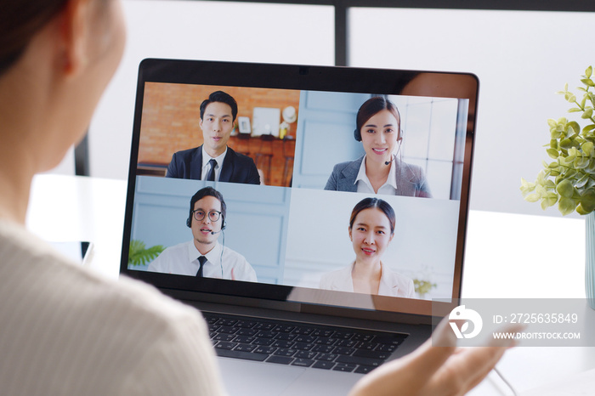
the laptop screen maximum length: 360 mm
the laptop keyboard key located at x=241, y=354 overall length: 49 mm
